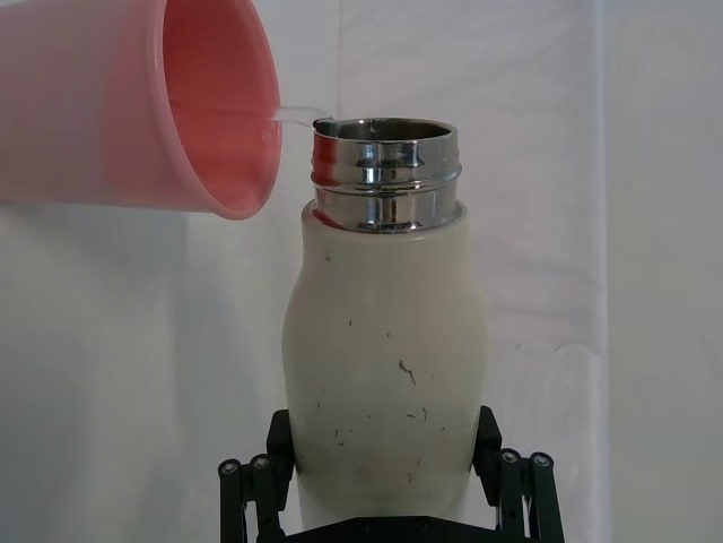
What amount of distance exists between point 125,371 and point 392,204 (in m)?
0.15

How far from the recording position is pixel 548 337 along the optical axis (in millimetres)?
454

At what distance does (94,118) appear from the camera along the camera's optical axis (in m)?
0.10

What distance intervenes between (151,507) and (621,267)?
0.51m

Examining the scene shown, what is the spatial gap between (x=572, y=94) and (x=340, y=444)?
1.562ft

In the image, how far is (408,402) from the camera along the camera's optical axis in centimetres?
12.6

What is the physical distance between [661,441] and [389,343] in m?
0.52

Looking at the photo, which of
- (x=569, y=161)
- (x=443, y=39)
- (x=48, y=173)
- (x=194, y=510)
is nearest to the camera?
(x=48, y=173)

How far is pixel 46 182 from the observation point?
0.389 feet

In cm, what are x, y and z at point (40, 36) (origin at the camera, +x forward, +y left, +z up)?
(10.1, 7.5, 5.5)

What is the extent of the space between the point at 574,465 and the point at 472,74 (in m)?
0.43

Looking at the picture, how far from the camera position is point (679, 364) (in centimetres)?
49.1

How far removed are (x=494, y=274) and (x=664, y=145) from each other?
0.26m

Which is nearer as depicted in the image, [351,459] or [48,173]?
[48,173]

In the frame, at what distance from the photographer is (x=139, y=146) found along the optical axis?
98 mm

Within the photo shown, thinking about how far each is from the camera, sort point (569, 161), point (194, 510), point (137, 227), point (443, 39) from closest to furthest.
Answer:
point (137, 227) < point (194, 510) < point (569, 161) < point (443, 39)

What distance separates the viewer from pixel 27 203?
0.14m

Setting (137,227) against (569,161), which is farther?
(569,161)

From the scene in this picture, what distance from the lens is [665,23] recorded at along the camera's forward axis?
1.695ft

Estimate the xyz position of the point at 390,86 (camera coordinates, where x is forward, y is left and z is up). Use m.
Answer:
(0.529, -0.029, 0.229)

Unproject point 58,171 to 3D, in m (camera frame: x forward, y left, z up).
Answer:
(0.113, 0.079, 0.027)

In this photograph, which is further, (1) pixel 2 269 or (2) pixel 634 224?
(2) pixel 634 224

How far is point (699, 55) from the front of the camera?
50.7cm
